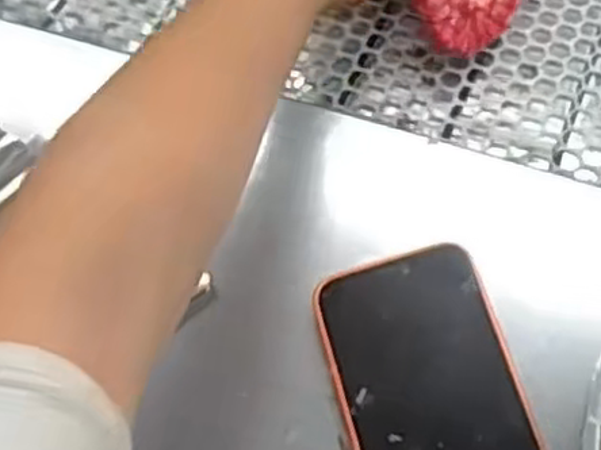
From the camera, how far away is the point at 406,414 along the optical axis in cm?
41.3

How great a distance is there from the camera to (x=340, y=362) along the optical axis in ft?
1.402

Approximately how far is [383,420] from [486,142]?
0.180m

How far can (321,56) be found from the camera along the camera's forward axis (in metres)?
0.549

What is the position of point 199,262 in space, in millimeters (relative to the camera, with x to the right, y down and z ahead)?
(-38, 15, 373)

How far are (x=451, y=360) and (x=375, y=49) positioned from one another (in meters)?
0.214

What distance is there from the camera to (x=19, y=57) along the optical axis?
0.565m

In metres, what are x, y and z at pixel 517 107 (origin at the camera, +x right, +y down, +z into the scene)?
(0.126, -0.069, 0.518)

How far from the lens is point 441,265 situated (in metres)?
0.440

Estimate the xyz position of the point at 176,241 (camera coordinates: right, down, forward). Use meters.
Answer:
(-0.044, 0.006, 0.353)

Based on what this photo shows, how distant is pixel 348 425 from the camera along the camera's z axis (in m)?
0.416

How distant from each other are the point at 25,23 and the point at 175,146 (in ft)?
0.898

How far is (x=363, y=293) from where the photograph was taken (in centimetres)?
44.3

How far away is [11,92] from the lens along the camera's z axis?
0.547 m

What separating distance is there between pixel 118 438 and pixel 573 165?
1.003 feet

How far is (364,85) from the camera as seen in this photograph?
53.9cm
